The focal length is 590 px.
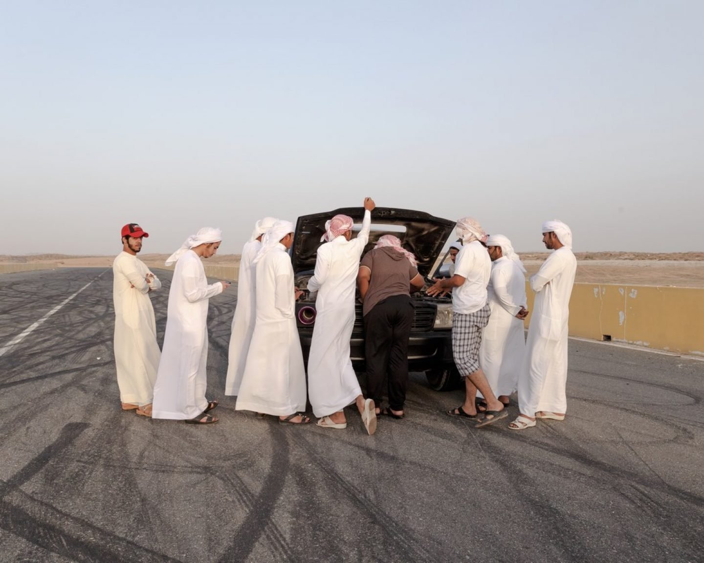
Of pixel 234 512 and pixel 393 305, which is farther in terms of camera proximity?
pixel 393 305

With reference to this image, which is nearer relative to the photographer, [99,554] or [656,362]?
[99,554]

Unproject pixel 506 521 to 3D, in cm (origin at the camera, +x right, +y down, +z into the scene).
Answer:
(84, 131, 324)

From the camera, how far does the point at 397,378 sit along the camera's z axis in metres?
5.36

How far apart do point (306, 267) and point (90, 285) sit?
82.4 ft

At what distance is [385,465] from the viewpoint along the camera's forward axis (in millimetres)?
4129

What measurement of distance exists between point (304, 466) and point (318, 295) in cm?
175

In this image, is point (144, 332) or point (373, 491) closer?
point (373, 491)

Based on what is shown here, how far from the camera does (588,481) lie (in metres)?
3.87

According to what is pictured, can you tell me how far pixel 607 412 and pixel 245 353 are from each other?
358cm

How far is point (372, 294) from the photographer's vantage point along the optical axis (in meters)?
5.37

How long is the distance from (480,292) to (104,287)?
25.2 m

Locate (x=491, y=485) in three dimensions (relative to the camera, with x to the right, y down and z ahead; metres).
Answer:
(0.88, 1.29, 3.75)

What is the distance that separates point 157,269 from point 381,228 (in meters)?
64.9

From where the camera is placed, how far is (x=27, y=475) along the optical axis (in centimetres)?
382

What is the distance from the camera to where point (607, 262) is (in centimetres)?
4475

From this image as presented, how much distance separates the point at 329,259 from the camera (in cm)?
521

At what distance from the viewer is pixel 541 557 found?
286 centimetres

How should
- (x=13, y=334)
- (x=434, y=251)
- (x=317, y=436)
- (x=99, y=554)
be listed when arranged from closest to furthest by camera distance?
(x=99, y=554)
(x=317, y=436)
(x=434, y=251)
(x=13, y=334)

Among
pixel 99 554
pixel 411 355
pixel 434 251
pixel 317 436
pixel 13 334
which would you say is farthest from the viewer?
pixel 13 334

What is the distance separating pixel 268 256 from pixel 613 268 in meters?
35.1

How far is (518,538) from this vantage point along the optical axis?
3053mm

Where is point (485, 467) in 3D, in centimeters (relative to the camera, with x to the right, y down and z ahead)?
(92, 128, 409)
